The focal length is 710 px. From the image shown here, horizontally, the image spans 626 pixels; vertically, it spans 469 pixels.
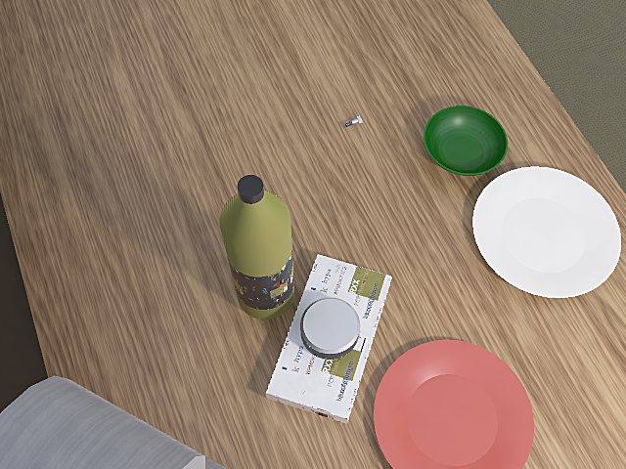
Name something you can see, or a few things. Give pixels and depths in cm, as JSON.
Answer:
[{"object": "can", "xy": [330, 328], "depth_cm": 99.3}, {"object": "plate", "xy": [547, 232], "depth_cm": 113.5}, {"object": "bottle", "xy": [259, 249], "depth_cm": 86.3}, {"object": "bowl", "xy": [466, 140], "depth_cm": 122.0}]

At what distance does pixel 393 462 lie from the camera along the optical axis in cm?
95.3

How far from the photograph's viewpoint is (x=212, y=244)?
3.701 ft

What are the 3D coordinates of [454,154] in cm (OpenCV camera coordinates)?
(24.4, -13.8, 120.5)

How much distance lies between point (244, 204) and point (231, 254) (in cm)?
10.0

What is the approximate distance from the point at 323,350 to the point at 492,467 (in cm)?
28.2

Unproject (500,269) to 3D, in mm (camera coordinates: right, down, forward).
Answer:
(292, 54, 1087)

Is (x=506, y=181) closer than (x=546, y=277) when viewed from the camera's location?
No

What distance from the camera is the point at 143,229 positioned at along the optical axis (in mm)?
1141

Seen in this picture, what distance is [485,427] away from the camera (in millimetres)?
987

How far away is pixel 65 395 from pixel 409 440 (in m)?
0.62

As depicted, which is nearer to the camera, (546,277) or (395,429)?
(395,429)

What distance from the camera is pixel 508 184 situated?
1164mm

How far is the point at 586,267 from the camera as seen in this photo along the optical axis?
3.605ft

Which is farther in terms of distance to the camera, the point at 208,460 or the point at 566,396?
the point at 566,396

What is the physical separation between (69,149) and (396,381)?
66.8 cm

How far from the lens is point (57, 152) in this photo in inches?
47.60

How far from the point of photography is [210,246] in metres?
1.13
